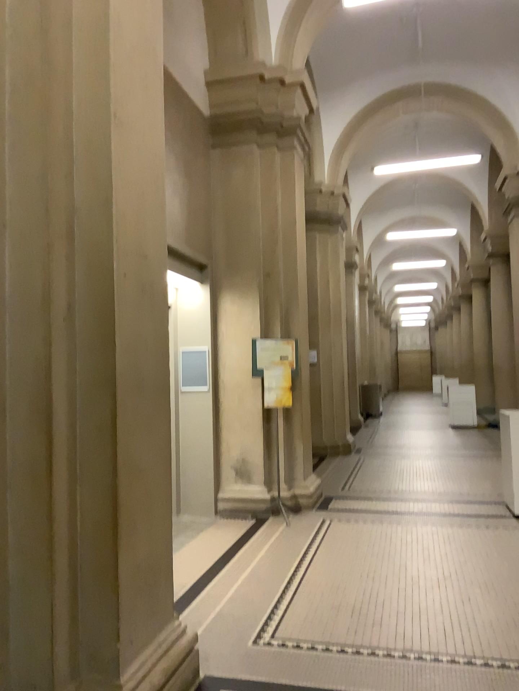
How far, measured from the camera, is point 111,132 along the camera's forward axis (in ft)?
7.89

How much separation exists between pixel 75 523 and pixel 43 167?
1.41 m

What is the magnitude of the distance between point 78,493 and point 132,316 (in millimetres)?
772

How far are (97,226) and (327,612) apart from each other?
259 cm

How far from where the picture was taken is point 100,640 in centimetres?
230

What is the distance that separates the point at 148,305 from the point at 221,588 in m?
2.20

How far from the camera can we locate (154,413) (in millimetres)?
2619

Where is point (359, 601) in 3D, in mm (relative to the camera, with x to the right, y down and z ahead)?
(618, 1615, 3604)

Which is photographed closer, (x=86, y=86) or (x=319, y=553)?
(x=86, y=86)

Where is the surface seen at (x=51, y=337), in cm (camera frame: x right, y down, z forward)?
(-81, -2, 223)

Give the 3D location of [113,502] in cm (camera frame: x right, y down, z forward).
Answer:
(-59, 64, 232)

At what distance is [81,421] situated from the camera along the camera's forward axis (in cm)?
234

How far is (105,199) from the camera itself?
238 centimetres

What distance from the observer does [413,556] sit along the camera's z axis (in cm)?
440

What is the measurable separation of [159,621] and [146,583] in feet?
0.71

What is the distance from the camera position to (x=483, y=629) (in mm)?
3180

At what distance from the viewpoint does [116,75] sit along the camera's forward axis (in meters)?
2.47

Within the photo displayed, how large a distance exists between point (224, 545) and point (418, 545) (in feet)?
5.20

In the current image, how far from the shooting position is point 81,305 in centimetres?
235
